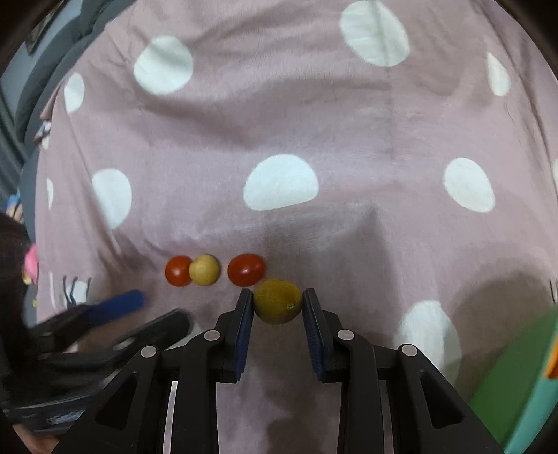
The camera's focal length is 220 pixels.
Depth-wise, the spot at pixel (x=342, y=221) exceeds the spot at pixel (x=301, y=350) by 23 mm.
In this image, the depth of the spot at pixel (x=247, y=336) is roughly 91 mm.
Of the spot at pixel (x=374, y=316) and the spot at pixel (x=344, y=163), the one with the larger depth is the spot at pixel (x=344, y=163).
The camera is separated from the spot at pixel (x=216, y=106) by 162 mm.
